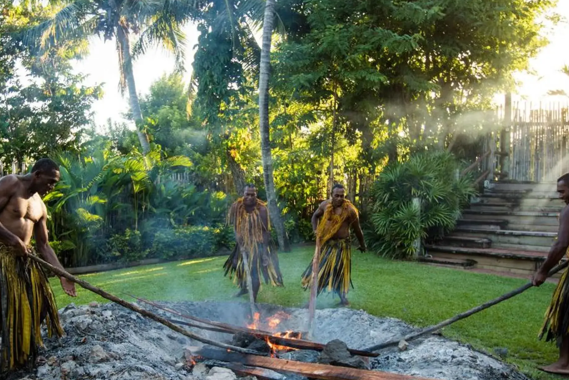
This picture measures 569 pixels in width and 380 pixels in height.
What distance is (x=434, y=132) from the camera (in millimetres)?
13743

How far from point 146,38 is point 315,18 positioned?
650 centimetres

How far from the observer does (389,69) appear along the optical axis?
43.5ft

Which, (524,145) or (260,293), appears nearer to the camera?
(260,293)

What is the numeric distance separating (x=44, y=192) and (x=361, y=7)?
1039 centimetres

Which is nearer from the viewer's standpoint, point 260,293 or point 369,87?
point 260,293

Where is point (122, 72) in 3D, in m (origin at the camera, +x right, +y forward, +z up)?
(-5.40, 16.99, 3.90)

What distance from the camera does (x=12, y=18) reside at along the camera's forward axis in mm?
16352

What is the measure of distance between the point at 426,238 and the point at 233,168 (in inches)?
266

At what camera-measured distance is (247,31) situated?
16341 millimetres

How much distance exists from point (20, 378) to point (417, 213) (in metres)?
8.91

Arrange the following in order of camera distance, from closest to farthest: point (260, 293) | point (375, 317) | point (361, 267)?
point (375, 317) → point (260, 293) → point (361, 267)

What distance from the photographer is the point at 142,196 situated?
1180 cm

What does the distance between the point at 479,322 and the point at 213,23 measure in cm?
1300

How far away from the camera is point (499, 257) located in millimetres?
10018

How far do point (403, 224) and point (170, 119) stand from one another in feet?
43.8

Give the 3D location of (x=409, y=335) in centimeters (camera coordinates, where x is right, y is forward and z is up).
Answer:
(117, 498, -139)

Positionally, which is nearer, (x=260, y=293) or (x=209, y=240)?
(x=260, y=293)

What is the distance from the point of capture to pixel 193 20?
648 inches

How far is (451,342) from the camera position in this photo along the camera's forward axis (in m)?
4.86

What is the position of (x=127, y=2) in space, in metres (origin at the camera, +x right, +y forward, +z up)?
(-4.85, 15.91, 5.73)

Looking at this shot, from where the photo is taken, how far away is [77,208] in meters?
10.2

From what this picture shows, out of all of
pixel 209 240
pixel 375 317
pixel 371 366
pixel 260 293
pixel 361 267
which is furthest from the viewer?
pixel 209 240
